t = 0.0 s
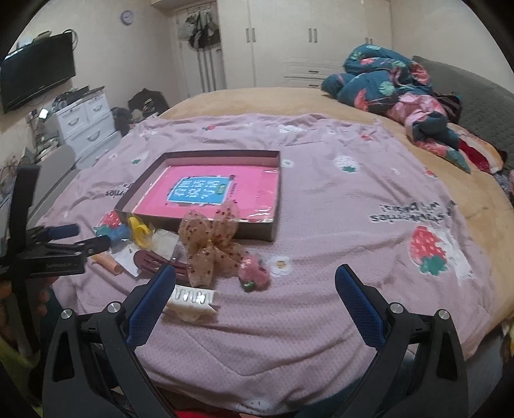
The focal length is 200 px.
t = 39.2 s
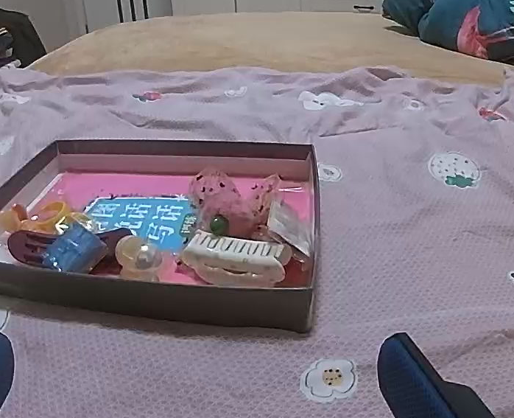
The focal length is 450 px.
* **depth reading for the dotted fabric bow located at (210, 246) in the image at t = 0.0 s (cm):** 23.5
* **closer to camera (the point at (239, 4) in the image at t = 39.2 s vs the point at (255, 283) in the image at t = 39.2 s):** point at (255, 283) in the image at t = 39.2 s
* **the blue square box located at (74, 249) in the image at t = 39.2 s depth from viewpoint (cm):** 32.4
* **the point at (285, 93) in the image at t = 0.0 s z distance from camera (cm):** 123.1
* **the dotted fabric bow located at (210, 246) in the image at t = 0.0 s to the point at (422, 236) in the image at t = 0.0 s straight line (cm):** 35.4
